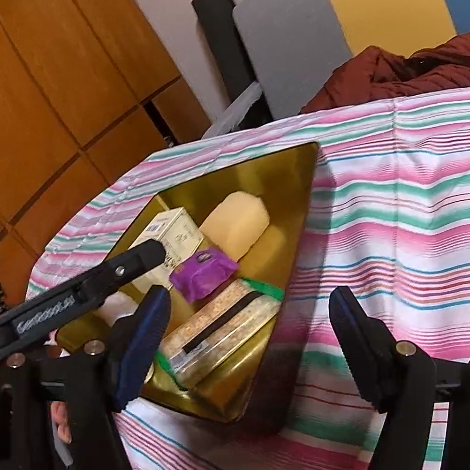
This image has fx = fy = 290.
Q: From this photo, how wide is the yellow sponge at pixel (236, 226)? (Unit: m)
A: roughly 0.069 m
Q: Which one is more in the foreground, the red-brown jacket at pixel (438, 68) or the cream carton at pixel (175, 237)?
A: the cream carton
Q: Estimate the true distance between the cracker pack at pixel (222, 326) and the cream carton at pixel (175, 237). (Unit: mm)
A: roughly 154 mm
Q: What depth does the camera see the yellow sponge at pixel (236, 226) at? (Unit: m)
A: roughly 0.294 m
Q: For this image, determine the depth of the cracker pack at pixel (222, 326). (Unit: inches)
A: roughly 8.1 in
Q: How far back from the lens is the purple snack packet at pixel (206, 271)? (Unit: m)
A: roughly 0.267 m
